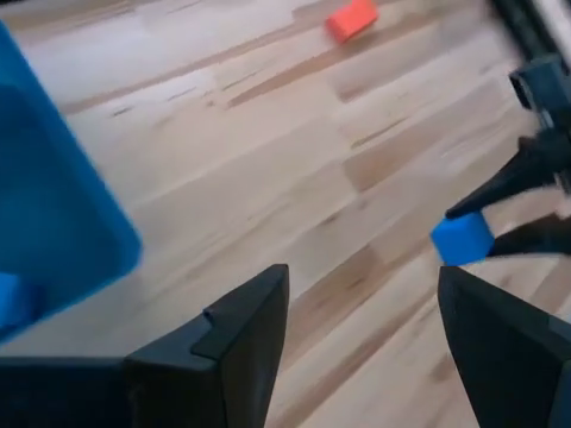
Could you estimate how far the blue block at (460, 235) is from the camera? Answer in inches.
10.9 in
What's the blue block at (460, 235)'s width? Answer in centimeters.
4.1 cm
